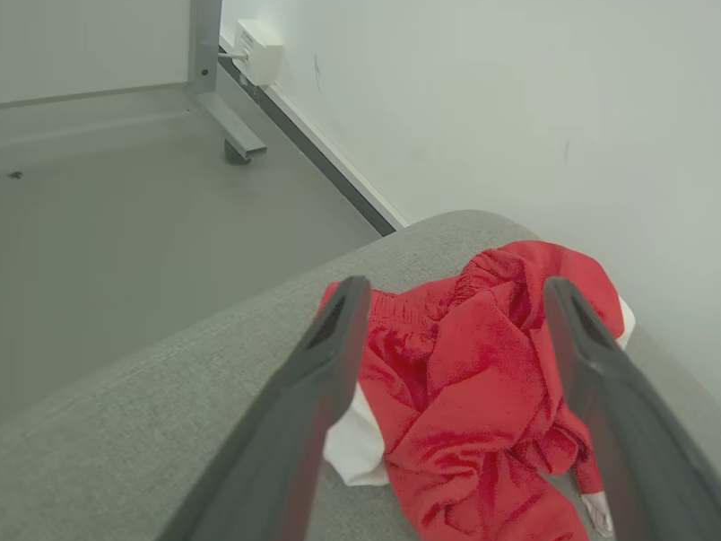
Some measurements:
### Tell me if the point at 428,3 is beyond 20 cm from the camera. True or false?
True.

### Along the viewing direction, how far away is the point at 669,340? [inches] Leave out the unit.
18.9

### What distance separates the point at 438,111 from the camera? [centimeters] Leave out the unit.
61.4

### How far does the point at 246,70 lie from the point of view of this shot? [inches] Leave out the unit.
32.6

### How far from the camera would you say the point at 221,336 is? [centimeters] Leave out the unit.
26.4

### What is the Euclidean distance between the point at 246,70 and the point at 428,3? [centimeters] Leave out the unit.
38.9

